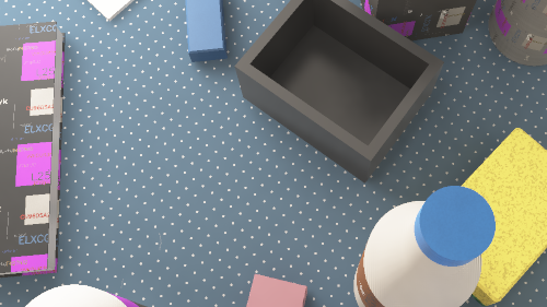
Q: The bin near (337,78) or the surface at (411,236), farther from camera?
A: the bin near (337,78)
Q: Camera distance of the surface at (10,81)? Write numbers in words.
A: five hundred thirty-eight millimetres
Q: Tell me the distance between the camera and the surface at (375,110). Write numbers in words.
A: five hundred thirty-two millimetres
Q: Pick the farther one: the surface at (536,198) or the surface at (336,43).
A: the surface at (336,43)
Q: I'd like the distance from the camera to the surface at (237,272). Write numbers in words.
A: five hundred six millimetres
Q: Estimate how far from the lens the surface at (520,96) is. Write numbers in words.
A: five hundred thirty-one millimetres
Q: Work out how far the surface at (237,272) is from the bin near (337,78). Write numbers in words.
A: one hundred sixty-five millimetres
